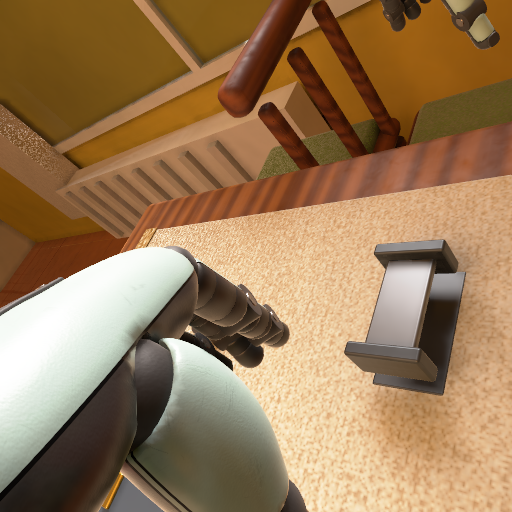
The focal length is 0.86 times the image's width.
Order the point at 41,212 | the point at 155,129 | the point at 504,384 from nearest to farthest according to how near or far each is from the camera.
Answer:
the point at 504,384, the point at 155,129, the point at 41,212

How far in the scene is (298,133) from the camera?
57.01 inches

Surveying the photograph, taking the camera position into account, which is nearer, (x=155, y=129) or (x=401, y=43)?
(x=401, y=43)

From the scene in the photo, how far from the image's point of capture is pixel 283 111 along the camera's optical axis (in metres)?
1.391

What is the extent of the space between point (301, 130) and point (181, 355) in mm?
1421

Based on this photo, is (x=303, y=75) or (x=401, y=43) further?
(x=401, y=43)

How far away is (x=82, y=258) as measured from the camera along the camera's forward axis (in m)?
3.259

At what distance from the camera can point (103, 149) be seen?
92.22 inches

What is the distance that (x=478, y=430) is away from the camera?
0.351m

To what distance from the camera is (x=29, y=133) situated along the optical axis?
2377mm

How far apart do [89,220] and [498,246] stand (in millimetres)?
3197

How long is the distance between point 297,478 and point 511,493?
18.2 cm

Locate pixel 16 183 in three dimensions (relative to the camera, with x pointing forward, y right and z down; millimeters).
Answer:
(3185, -1720, -521)

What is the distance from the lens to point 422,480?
0.355m

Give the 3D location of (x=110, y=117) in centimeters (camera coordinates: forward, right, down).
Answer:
(202.3, -66.4, -63.2)

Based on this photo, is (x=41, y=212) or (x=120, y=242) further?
(x=41, y=212)

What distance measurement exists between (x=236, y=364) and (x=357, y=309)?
0.171 metres

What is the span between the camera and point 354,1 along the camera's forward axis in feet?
3.849

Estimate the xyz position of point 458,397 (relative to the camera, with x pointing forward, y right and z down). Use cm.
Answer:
(37.5, 17.1, 12.0)

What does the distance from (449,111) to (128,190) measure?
1.607 m

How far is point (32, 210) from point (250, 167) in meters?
2.547

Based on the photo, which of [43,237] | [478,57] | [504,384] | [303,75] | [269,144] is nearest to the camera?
[504,384]

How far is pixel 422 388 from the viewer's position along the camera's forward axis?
1.301 ft
